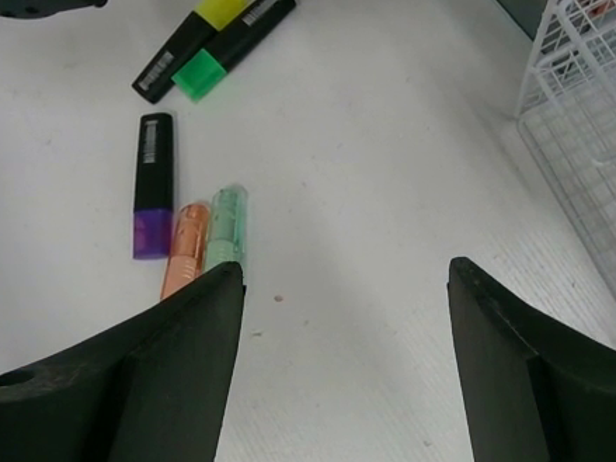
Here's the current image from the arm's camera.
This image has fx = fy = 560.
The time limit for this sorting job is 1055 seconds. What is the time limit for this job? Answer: The time limit is 1055 seconds.
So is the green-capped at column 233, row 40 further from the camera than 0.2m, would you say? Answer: Yes
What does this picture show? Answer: It shows a pale, slightly marked surface with a handful of colourful markers on the left, part of a white wire rack or basket at the upper right, and two dark gripper fingers at the bottom.
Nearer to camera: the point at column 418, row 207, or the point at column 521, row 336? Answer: The point at column 521, row 336
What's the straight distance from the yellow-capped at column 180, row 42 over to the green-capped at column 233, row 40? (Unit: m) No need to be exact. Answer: 0.04m
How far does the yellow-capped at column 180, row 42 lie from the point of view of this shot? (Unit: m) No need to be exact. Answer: 0.41m
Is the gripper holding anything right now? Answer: No, the gripper's jaws are open with nothing between them.
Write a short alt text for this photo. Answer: Several highlighter-style markers lie on a pale tabletop beside a white wire basket, seen from above an open black gripper.
